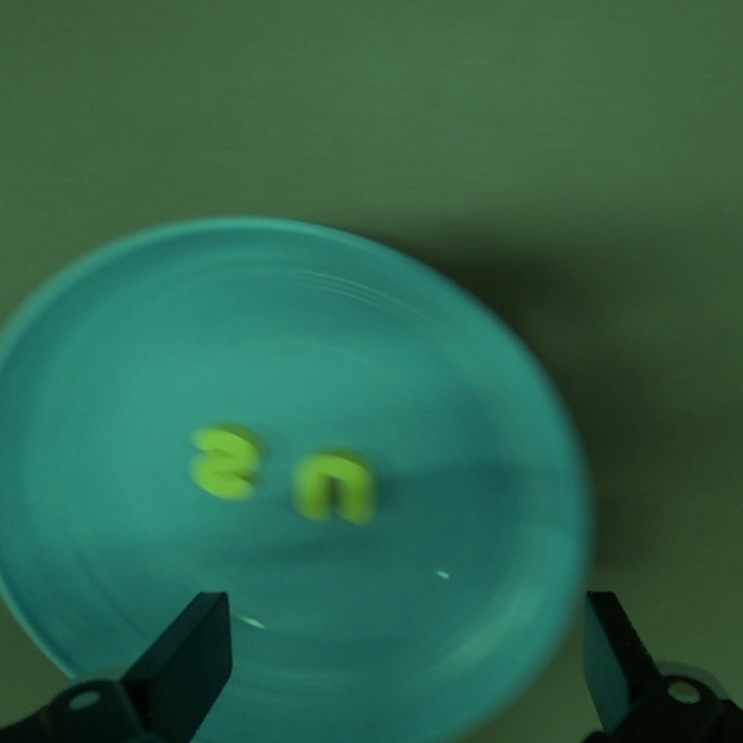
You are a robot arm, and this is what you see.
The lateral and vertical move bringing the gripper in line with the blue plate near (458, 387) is 14 millimetres right and 57 millimetres up.
